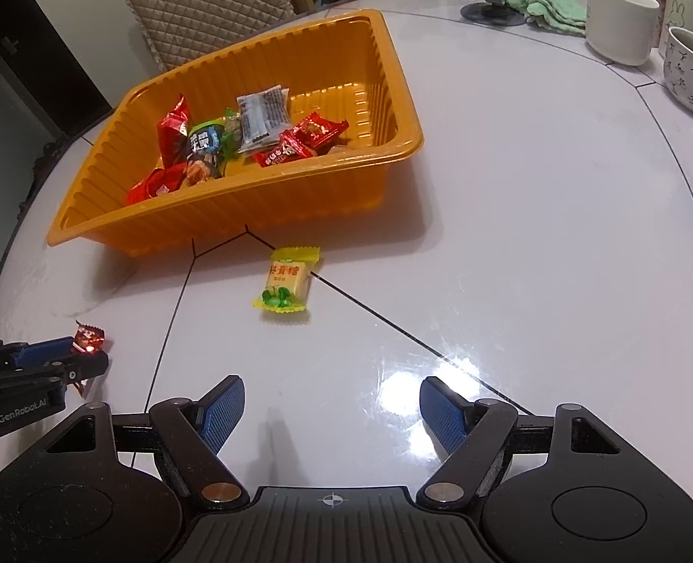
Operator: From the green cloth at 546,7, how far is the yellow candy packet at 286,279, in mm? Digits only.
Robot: 434
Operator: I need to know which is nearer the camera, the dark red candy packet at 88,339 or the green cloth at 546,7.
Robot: dark red candy packet
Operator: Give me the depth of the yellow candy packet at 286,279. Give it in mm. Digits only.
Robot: 222
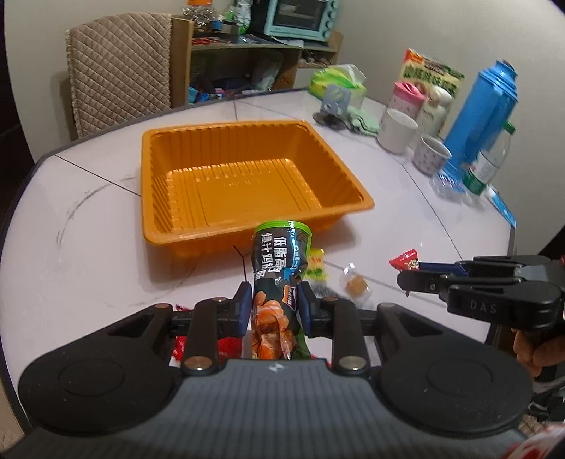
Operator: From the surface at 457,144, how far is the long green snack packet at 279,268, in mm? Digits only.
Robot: 647
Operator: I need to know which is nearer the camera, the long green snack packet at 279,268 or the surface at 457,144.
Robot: long green snack packet at 279,268
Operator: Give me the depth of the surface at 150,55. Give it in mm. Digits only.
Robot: 819
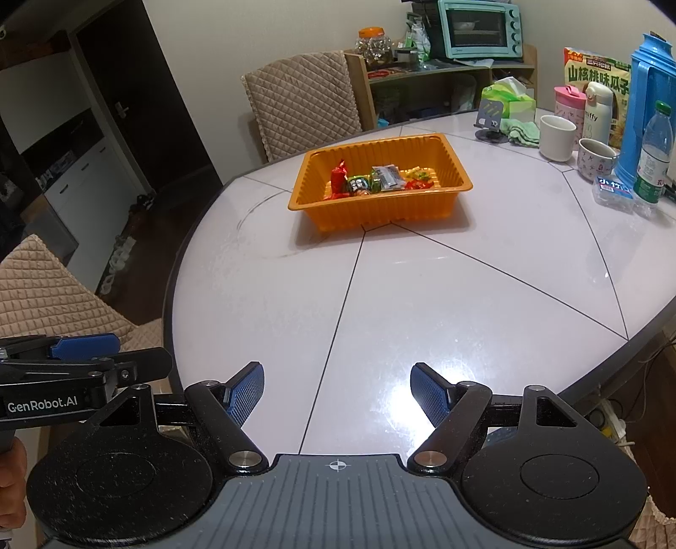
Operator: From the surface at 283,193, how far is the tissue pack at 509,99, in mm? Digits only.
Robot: 624
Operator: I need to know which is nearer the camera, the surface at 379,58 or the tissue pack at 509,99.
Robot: tissue pack at 509,99
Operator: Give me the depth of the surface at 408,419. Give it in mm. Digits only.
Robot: 297
